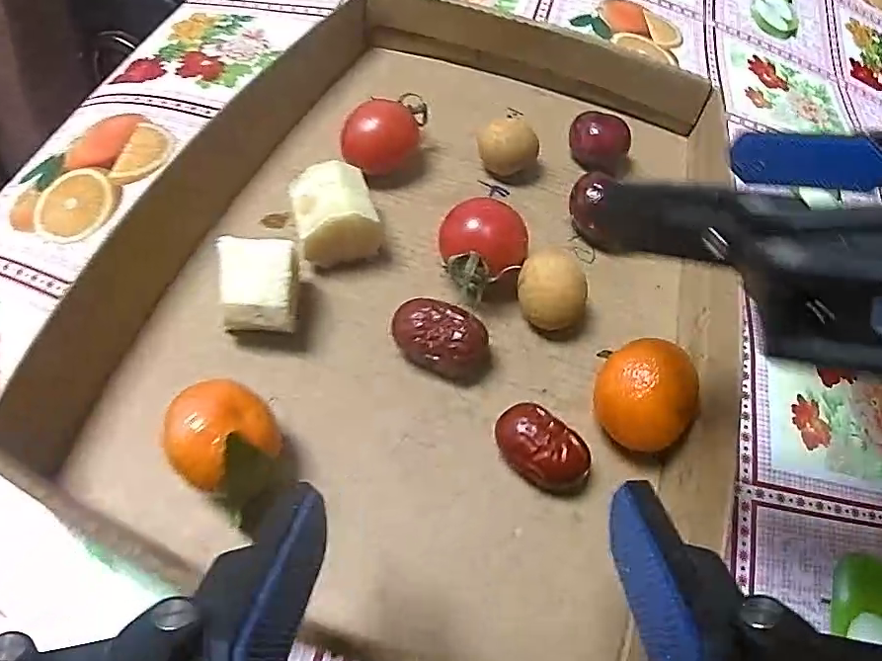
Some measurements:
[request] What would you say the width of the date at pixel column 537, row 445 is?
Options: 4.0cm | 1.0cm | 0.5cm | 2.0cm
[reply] 2.0cm
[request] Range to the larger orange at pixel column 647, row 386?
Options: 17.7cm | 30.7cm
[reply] 17.7cm
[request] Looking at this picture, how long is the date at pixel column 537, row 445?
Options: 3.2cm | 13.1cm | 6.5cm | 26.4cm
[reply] 3.2cm
